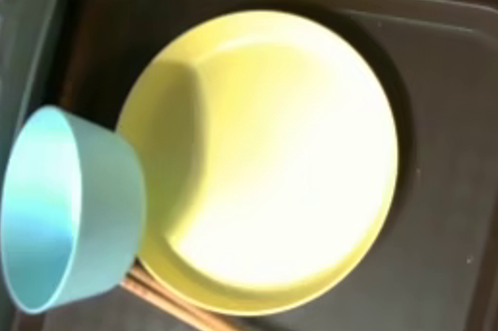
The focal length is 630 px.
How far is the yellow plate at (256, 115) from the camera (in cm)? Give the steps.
Actual size ≈ 18.5 cm
Edges: (238, 15), (287, 309)
Size in pixels = √((287 - 238)² + (309 - 15)²) = 298 px
Distance from the camera = focal length · actual size / size in pixels = 630 · 18.5 / 298 = 39.1 cm
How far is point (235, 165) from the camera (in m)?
0.403
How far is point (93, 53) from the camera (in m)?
0.444
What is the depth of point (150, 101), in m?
0.413
